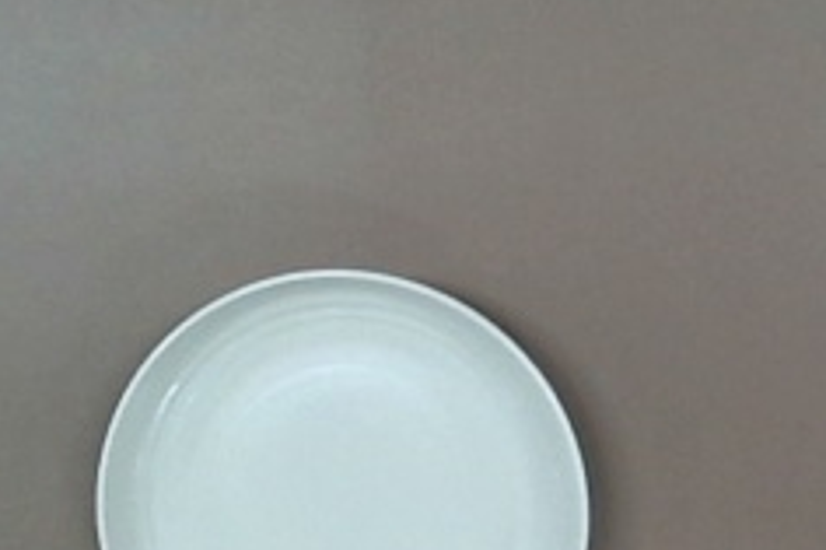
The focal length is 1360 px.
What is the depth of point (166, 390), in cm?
54.7
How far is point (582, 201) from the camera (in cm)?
54.6
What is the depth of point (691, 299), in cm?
55.2
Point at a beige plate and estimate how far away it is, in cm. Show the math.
Position in the image: (348, 513)
Edges: (96, 511), (589, 511)
Size in pixels = 589 - 96 = 493 px
Physical size ≈ 20.0 cm
Distance = focal length · physical size / size in pixels = 1360 · 20.0 / 493 = 55.2 cm
